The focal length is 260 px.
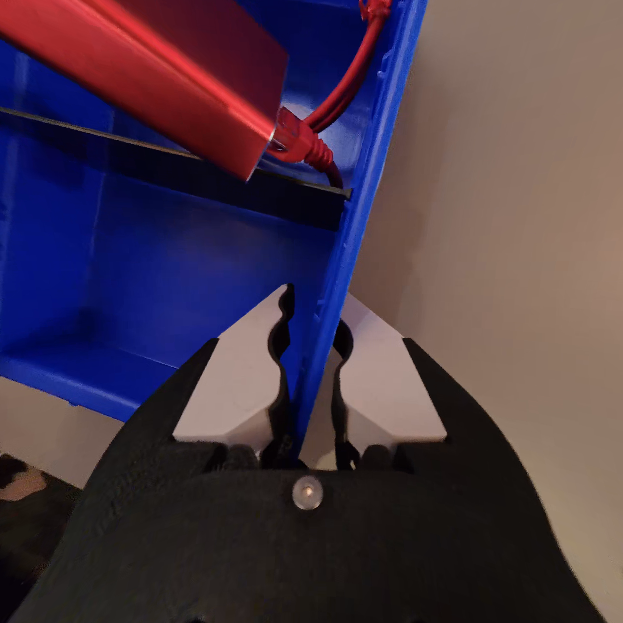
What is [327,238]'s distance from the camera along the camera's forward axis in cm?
17.1

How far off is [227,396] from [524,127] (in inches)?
8.58

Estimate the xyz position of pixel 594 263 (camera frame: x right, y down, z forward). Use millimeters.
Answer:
(171, -29, 157)

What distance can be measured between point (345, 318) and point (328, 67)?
6.62 inches

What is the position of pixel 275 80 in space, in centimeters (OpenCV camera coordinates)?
(-1.3, -8.2, 9.3)

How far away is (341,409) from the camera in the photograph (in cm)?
7.2

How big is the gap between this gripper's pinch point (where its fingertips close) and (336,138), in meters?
0.097

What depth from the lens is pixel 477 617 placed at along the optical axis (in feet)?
0.120

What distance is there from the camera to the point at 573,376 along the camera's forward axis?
165 mm

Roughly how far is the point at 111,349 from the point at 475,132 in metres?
0.292

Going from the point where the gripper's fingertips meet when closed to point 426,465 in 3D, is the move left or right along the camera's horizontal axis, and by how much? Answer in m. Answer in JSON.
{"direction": "right", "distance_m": 0.025}

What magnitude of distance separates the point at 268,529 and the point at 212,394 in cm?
3.8

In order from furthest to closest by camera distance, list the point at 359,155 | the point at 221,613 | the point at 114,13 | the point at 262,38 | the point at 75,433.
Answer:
the point at 75,433, the point at 359,155, the point at 262,38, the point at 114,13, the point at 221,613

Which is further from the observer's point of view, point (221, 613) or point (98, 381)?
point (98, 381)

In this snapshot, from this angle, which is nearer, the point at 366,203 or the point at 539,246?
the point at 366,203

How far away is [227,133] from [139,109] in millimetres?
25

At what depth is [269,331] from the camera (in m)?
0.096

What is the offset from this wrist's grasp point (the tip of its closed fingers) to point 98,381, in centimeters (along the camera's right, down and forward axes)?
(-13.8, 6.0, 1.7)

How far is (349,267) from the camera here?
0.089 m

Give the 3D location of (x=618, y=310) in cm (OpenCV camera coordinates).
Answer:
(18.5, 0.0, 15.8)

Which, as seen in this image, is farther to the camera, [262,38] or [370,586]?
[262,38]

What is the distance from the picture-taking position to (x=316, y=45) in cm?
16.4

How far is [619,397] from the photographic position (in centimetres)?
16.2

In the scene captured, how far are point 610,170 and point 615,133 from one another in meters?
0.021

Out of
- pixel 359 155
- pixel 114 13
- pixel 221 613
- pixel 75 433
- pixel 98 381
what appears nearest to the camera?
pixel 221 613

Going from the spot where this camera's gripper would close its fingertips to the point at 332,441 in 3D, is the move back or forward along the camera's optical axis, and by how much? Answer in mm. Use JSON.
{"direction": "forward", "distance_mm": 40}

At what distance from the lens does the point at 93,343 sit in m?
0.203
